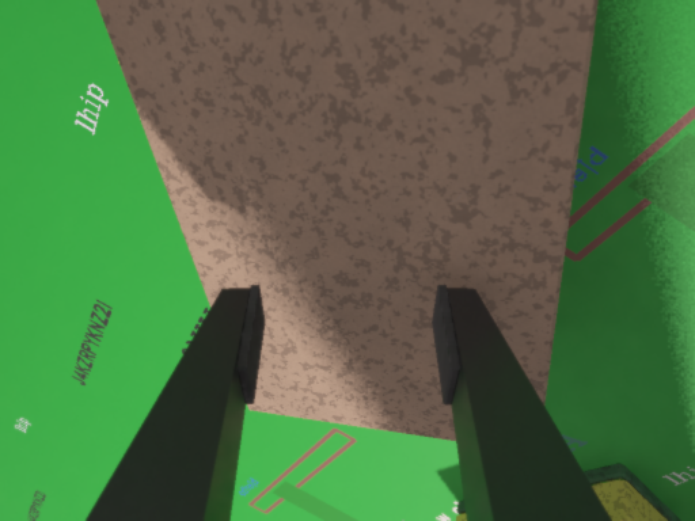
- camera proximity the surface at (270, 162) vs the surface at (57, 352): the surface at (270, 162)
- the surface at (383, 494) farther than the box at (367, 178) by: 173 mm
- camera distance the surface at (300, 357) minus the surface at (158, 92): 43 mm
- camera-to-surface at (132, 243) distance: 222 mm
- the surface at (140, 144) camera distance: 190 mm
